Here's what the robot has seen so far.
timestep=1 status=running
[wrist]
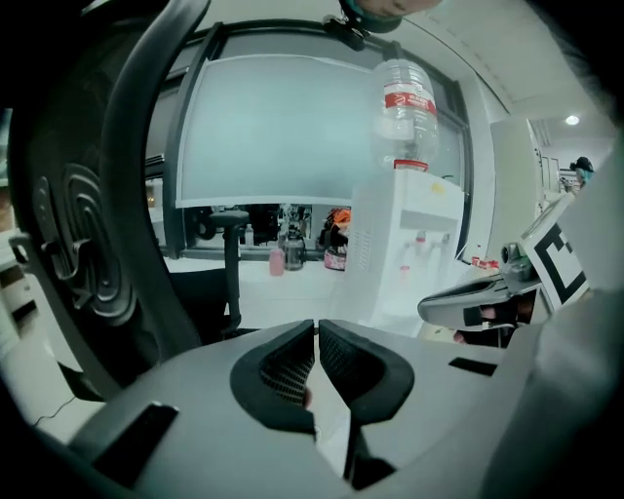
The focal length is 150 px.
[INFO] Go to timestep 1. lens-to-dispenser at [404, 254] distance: 37 centimetres.
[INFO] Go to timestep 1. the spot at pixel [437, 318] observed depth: 11 centimetres.
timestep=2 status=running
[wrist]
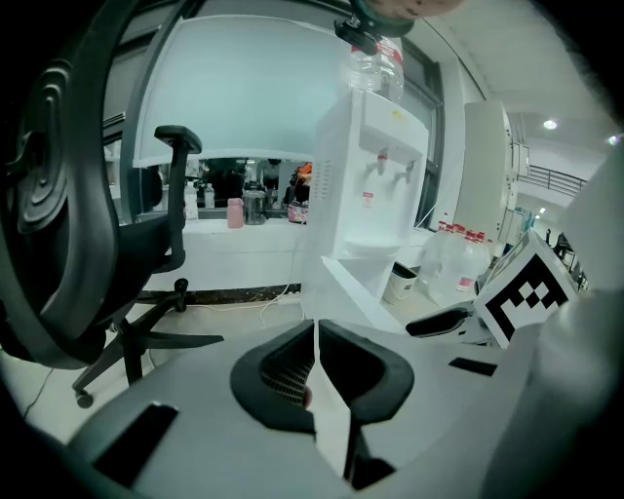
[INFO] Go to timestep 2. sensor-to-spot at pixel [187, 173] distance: 72 centimetres.
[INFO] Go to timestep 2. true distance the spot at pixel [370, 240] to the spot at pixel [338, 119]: 34 centimetres.
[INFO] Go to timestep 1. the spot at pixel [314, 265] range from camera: 88 centimetres.
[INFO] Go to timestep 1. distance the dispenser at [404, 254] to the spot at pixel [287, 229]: 80 centimetres.
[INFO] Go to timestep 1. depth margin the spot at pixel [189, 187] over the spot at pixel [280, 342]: 70 centimetres.
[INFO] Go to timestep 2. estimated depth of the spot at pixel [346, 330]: 9 centimetres.
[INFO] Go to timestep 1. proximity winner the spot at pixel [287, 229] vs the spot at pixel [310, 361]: The spot at pixel [310, 361].
